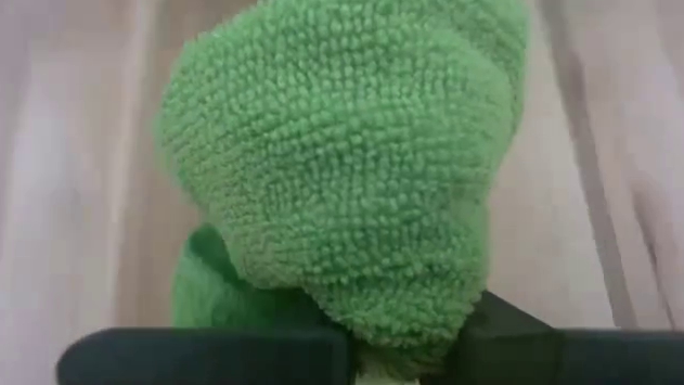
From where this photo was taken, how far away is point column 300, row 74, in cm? 6.4
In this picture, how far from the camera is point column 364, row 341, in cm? 6.2
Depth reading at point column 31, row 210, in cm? 12.1
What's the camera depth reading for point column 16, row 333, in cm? 11.4
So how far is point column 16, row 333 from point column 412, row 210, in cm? 13.6
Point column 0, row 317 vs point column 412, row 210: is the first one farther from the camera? yes
